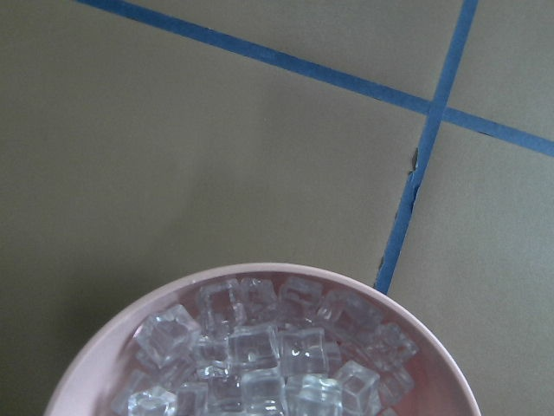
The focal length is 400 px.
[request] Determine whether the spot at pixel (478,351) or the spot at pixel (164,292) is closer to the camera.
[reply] spot at pixel (164,292)
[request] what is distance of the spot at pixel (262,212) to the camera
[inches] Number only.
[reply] 11
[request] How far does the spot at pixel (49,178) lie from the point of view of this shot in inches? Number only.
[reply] 10
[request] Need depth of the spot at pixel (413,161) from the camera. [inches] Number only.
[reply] 11
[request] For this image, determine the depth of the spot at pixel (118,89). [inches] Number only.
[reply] 11
